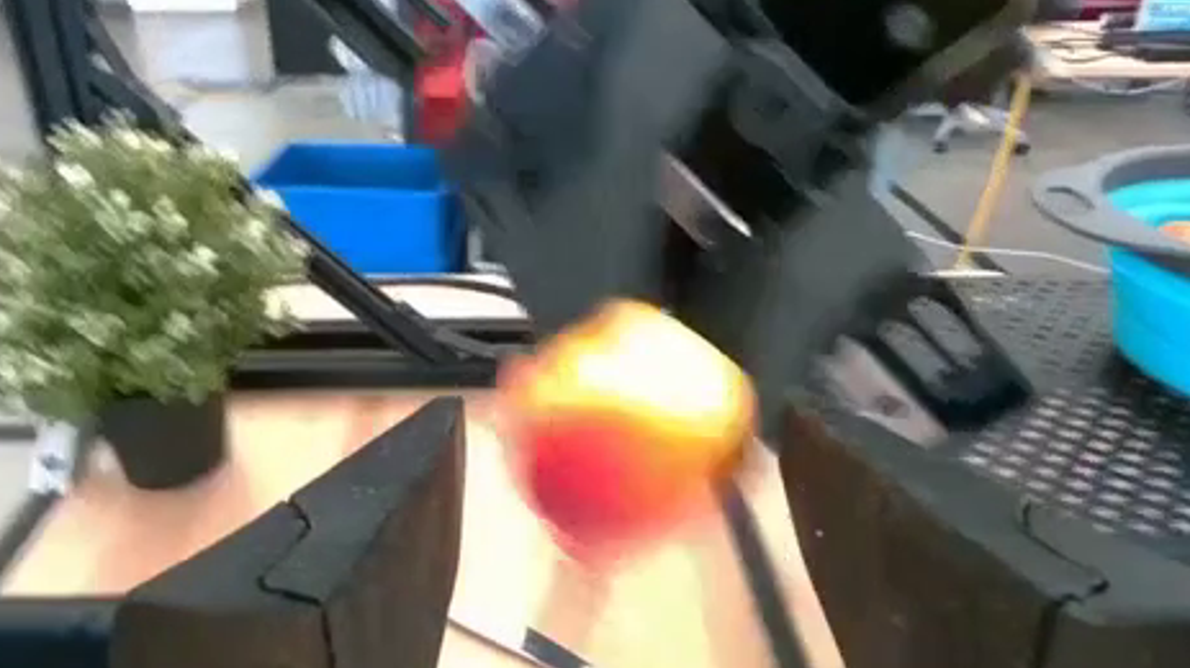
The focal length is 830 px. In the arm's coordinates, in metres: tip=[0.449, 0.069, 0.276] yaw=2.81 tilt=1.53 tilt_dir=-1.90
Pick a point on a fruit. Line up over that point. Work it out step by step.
Fruit: pixel (630, 417)
Spot straight below the gripper: (619, 428)
Offset right in the picture ≈ 0.001 m
Offset up in the picture ≈ -0.007 m
Picture right, in the arm's axes = (cos(yaw), sin(yaw)) = (cos(2.81), sin(2.81)) = (-0.946, 0.326)
Picture up, in the arm's axes = (-sin(yaw), cos(yaw)) = (-0.326, -0.946)
Move = offset right * picture right + offset up * picture up = 0.001 * (-0.946, 0.326) + (-0.007) * (-0.326, -0.946) = (0.001, 0.007) m
Goal = tip + move = (0.449, 0.069) + (0.001, 0.007) = (0.450, 0.076) m
Distance to move = sqrt(0.001^2 + 0.007^2) = 0.007 m
Lined up already (within 0.02 m)? 0.007 < 0.02, so yes
